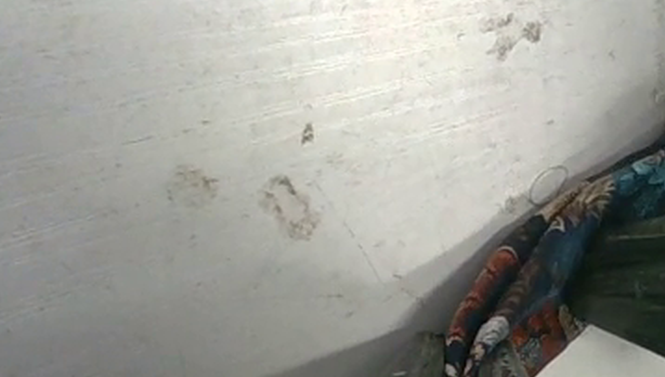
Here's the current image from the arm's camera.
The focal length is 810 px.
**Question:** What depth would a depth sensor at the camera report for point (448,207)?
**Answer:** Approx. 150 mm

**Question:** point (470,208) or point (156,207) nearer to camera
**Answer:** Point (156,207)

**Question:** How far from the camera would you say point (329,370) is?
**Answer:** Approx. 137 mm

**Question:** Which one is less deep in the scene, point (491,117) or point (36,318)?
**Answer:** Point (36,318)

